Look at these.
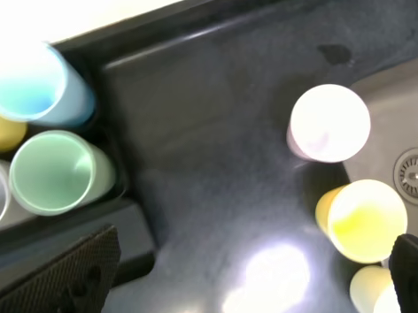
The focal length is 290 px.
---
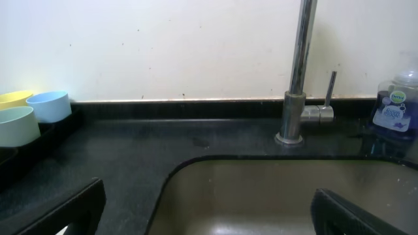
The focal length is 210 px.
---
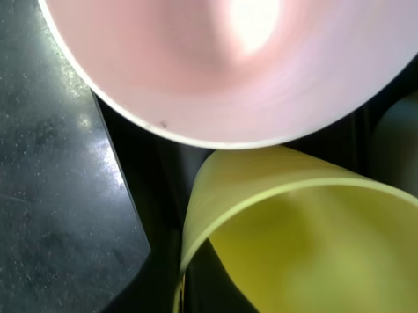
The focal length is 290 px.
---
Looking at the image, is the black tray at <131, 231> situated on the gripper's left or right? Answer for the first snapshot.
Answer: left
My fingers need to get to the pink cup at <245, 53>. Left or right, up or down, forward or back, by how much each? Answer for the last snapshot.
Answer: right 3.1 centimeters, up 6.0 centimeters and forward 6.8 centimeters
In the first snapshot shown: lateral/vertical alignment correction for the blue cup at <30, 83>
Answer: left 22.1 centimeters and up 1.5 centimeters
